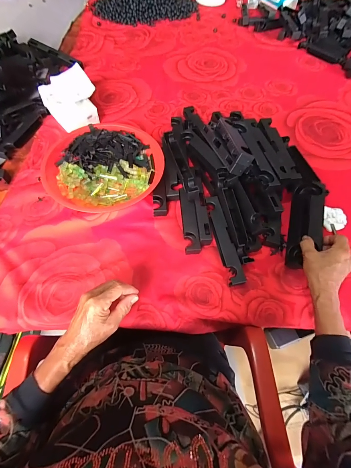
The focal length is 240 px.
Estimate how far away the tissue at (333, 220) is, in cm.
53.3
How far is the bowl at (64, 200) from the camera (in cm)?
53.8
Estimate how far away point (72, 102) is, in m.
0.603
